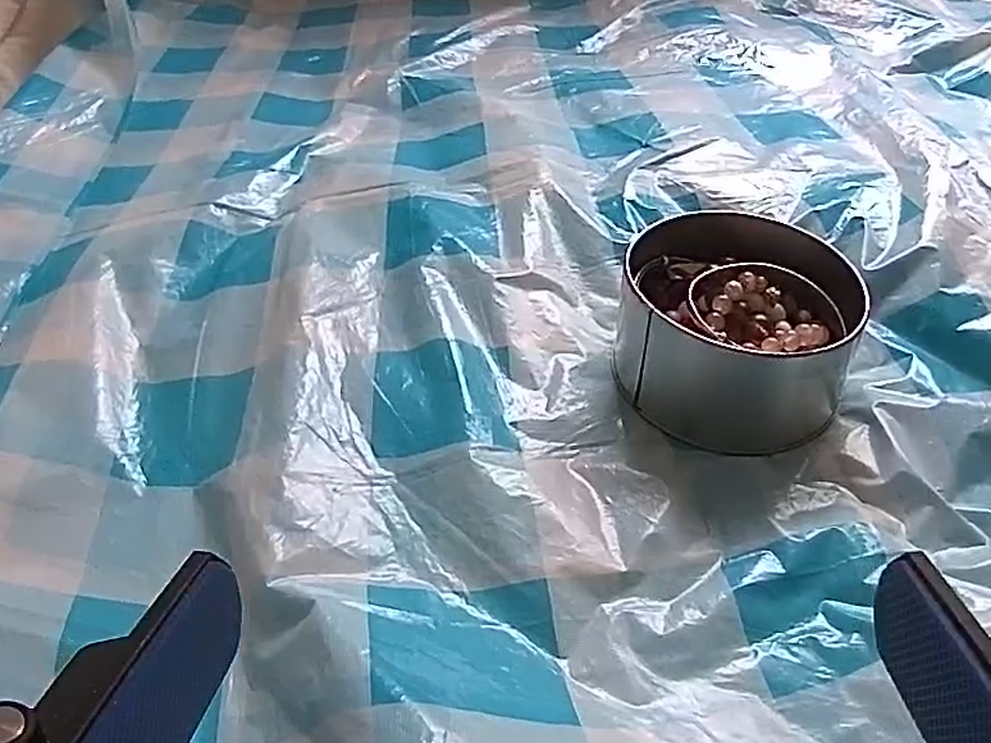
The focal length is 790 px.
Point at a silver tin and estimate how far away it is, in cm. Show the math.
Location: (738, 364)
Edges: (619, 315), (852, 354)
Size in the image = sqrt((852 - 619)^2 + (354 - 315)^2) = 236 px
Actual size: about 8.8 cm
Depth = focal length * actual size / size in the image = 790 * 8.8 / 236 = 29.5 cm
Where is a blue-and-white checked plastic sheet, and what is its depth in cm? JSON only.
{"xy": [429, 222], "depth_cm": 37.7}
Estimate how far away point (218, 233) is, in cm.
38.0
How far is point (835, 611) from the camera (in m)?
0.227
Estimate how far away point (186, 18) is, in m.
0.660
